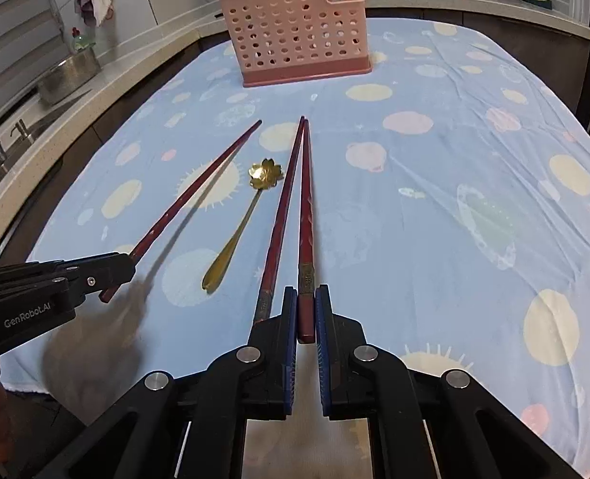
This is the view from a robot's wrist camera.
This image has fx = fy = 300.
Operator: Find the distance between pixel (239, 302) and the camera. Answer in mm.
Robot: Roughly 174 millimetres.
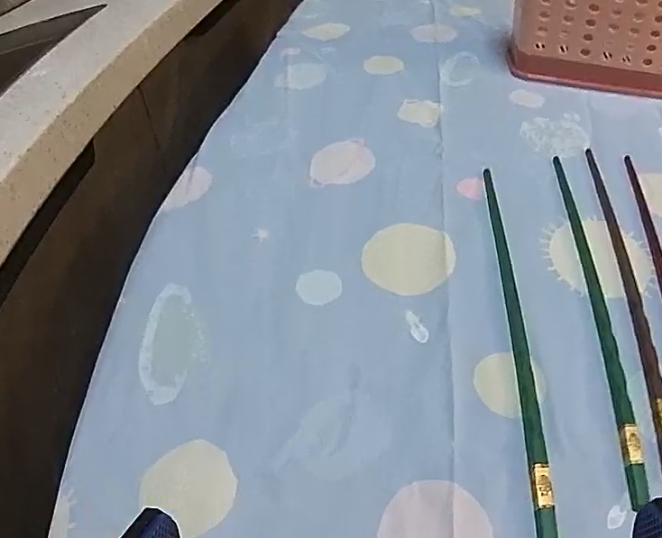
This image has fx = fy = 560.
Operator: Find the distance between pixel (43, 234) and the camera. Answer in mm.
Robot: Roughly 352 millimetres.
